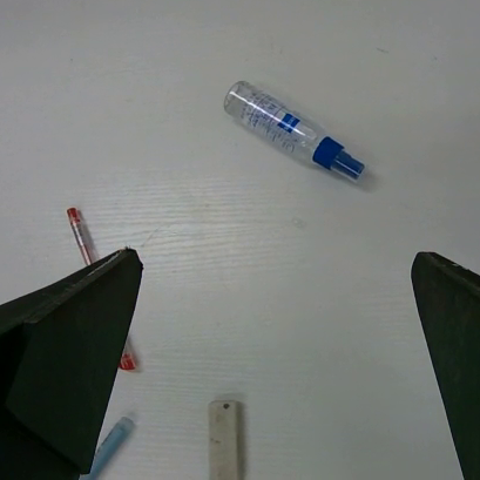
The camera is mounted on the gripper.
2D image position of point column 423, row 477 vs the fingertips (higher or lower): Lower
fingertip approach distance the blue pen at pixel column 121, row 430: 0.009 metres
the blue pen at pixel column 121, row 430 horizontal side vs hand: Left
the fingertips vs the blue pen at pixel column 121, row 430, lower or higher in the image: Higher
